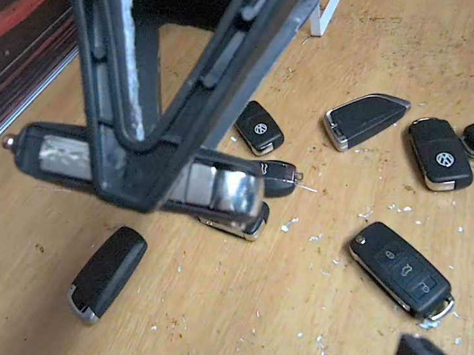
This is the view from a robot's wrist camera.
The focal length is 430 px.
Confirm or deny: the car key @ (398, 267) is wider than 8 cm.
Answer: No
